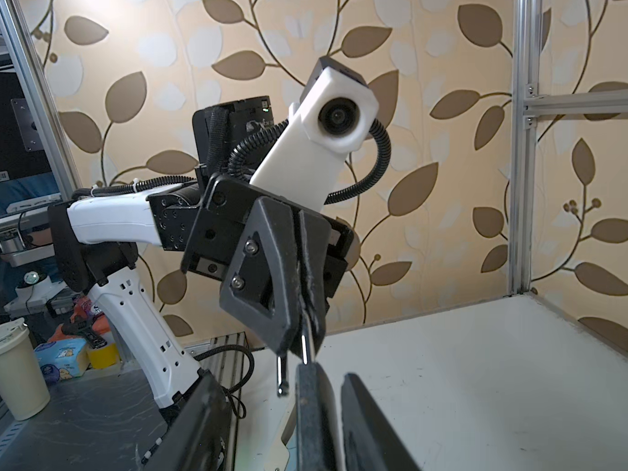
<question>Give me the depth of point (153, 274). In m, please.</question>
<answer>Point (153, 274) sits about 0.73m away.</answer>
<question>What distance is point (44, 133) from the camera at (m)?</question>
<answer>0.58m or so.</answer>
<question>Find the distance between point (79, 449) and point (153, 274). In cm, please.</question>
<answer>I get 34cm.</answer>
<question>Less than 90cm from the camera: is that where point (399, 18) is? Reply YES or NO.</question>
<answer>YES</answer>
